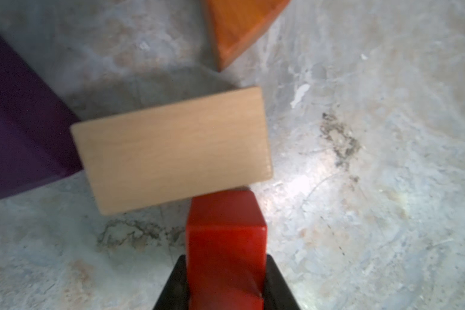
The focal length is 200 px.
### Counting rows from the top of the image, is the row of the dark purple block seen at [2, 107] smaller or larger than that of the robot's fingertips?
The row number is smaller for the dark purple block seen at [2, 107].

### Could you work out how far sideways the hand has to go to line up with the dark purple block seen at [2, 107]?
68 mm left, more or less.

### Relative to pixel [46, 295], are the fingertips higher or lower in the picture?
In the picture, the fingertips appear higher than pixel [46, 295].

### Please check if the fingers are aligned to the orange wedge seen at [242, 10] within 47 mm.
no

